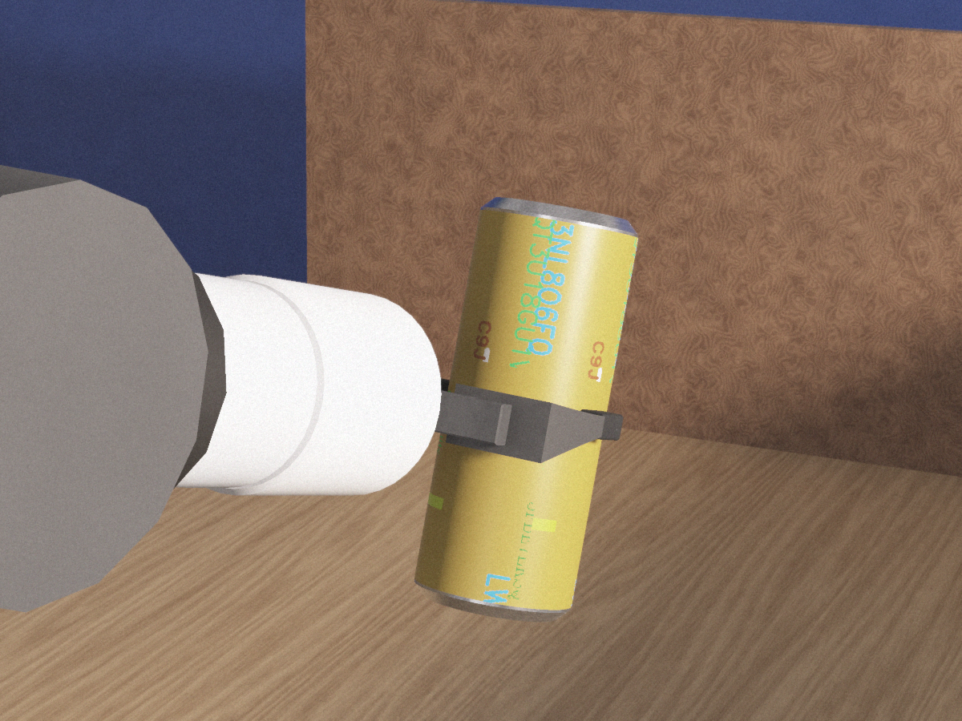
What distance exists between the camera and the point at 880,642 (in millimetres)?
1425

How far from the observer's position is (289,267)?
12.231 ft

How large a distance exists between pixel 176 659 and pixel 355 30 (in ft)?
2.409

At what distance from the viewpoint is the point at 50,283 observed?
392mm

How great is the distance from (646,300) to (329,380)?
1344mm

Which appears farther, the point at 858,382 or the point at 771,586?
the point at 858,382

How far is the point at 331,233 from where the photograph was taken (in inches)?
77.16

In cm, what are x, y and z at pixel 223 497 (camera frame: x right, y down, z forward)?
(-21.3, 11.4, 168.6)

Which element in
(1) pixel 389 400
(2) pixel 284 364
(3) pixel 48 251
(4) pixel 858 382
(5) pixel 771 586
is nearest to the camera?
(3) pixel 48 251

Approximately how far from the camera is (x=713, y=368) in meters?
1.838

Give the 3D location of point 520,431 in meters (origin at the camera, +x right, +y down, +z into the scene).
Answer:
(0.011, 0.020, 0.563)

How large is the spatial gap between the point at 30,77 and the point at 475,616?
257.7 centimetres

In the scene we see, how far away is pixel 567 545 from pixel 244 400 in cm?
20.0

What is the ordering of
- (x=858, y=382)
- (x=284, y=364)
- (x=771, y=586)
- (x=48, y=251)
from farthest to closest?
(x=858, y=382) → (x=771, y=586) → (x=284, y=364) → (x=48, y=251)

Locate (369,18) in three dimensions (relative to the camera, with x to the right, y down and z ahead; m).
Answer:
(-0.104, -0.318, 1.888)

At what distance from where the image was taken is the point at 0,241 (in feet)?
1.246

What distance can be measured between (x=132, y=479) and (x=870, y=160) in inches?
54.68

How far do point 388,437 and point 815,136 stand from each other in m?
1.258

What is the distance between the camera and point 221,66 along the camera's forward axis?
144.31 inches

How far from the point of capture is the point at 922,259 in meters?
1.737

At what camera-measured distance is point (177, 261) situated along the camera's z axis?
16.46 inches
